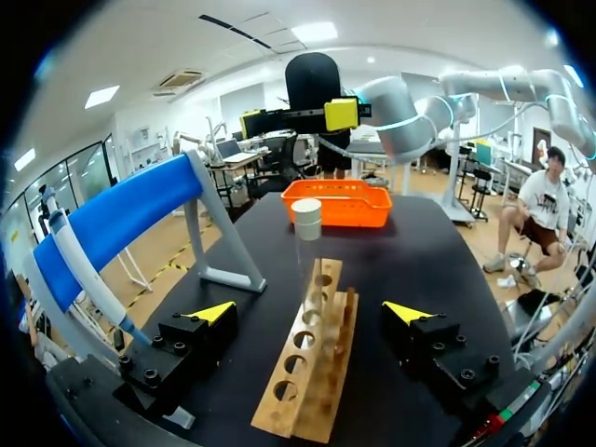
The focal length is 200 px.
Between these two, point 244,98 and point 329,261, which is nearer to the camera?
point 329,261

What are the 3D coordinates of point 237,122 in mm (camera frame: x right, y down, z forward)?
(-2119, -3372, 5101)

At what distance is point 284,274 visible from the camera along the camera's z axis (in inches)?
15.57

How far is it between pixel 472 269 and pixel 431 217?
25.0 cm

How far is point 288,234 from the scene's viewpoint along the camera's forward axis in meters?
0.526

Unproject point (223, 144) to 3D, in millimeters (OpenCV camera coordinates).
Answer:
(-984, -1039, 2023)

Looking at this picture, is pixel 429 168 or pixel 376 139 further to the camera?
pixel 429 168

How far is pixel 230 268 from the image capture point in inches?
16.62

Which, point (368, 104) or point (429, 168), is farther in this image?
point (429, 168)

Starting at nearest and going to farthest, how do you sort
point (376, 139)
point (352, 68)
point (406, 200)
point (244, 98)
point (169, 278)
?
1. point (406, 200)
2. point (169, 278)
3. point (376, 139)
4. point (352, 68)
5. point (244, 98)

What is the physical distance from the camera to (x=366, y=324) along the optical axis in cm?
27.6

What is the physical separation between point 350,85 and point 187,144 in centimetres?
434.1

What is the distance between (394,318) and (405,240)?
1.381ft

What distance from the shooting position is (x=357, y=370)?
0.213 meters

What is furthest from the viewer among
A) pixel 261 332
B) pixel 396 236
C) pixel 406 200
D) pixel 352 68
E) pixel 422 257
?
pixel 352 68

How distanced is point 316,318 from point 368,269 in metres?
0.228

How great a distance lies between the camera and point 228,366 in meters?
0.226

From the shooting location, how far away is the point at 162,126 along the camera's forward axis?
10.950 feet

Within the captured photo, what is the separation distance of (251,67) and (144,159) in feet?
10.003

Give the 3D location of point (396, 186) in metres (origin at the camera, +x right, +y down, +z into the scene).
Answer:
(1.460, -0.757, 2.961)

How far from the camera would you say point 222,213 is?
28.8 cm

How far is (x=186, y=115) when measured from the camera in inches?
157.37

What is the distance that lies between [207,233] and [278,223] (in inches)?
77.97
